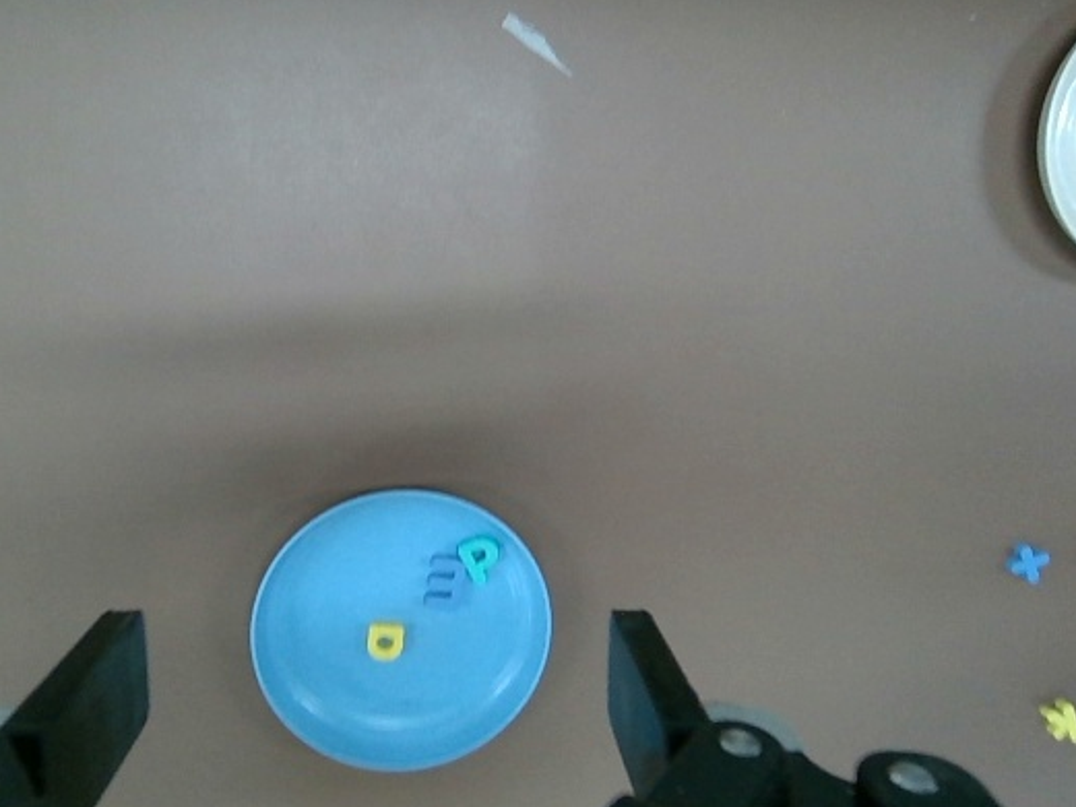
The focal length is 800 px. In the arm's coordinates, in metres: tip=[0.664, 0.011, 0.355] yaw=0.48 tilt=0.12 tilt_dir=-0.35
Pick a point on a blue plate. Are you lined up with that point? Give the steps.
Blue plate: pixel (323, 587)
Spot straight below the gripper: (370, 328)
Offset right in the image ≈ -0.037 m
Offset up in the image ≈ -0.173 m
Image right, in the arm's axes = (cos(yaw), sin(yaw)) = (cos(0.48), sin(0.48)) = (0.887, 0.462)
Image up, in the arm's axes = (-sin(yaw), cos(yaw)) = (-0.462, 0.887)
Move = offset right · image right + offset up · image up = -0.037 · (0.887, 0.462) + (-0.173) · (-0.462, 0.887) = (0.047, -0.171) m
Goal = tip + move = (0.664, 0.011) + (0.047, -0.171) = (0.711, -0.160) m
Distance to move = √(0.047² + (-0.171)²) = 0.177 m
Lined up (within 0.02 m)? 0.177 ≥ 0.02, so no
